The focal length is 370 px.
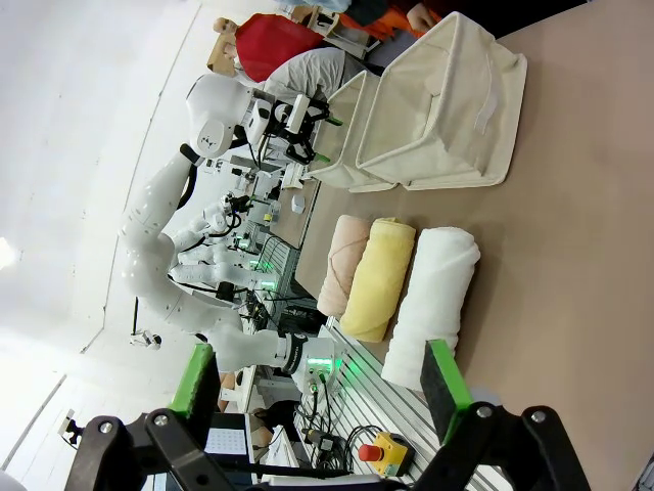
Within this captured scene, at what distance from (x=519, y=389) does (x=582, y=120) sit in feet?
1.045

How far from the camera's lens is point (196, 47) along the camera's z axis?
395.0cm

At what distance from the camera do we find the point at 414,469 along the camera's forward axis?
25.90 inches

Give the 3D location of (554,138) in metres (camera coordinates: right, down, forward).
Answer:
(0.280, -0.142, 0.386)

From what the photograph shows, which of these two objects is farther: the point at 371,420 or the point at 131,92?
the point at 131,92

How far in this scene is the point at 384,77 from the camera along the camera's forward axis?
2.198ft

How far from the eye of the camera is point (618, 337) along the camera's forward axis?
0.853 ft

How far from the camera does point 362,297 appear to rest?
2.052 ft

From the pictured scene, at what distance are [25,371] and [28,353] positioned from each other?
39.6cm

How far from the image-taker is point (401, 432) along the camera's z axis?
0.738 m

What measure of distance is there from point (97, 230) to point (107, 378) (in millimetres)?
1902

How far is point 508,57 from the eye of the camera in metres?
0.453

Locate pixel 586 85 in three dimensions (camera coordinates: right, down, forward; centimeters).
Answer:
(31.5, -20.4, 34.3)

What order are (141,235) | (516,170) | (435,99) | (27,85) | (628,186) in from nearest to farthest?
(628,186) → (516,170) → (435,99) → (141,235) → (27,85)

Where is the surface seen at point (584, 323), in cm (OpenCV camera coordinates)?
(25.3, 7.0, 30.2)

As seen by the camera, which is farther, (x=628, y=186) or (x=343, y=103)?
(x=343, y=103)

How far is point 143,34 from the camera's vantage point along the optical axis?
366.3 cm

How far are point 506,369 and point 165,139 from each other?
15.722 ft

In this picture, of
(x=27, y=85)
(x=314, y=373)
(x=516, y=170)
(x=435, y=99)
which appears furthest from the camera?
(x=27, y=85)

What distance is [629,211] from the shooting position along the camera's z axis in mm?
274

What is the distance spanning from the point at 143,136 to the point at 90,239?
59.93 inches

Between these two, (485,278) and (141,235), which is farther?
(141,235)

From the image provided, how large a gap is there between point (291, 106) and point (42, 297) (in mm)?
5170
